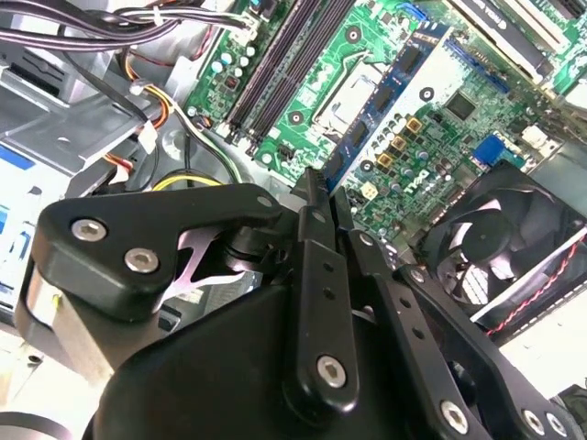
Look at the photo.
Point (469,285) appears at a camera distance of 0.24 meters.
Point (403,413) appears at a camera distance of 0.07 meters.
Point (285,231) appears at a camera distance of 0.11 meters.
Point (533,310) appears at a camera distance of 0.20 meters.
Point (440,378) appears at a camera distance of 0.07 meters.
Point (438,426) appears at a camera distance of 0.06 meters.
